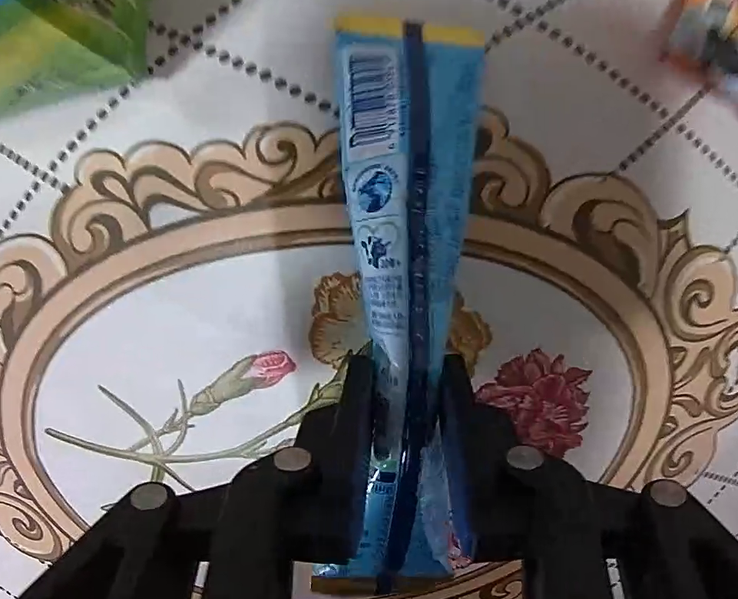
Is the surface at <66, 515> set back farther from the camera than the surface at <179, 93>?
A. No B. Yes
B. Yes
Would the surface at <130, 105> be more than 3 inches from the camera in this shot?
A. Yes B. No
A. Yes
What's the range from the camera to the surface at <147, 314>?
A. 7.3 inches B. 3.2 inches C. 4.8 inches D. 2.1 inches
C. 4.8 inches
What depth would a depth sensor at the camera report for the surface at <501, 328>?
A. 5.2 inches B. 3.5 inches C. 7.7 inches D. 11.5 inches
A. 5.2 inches
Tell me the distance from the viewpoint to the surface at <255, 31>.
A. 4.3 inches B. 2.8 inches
A. 4.3 inches
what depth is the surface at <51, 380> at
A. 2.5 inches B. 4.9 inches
B. 4.9 inches
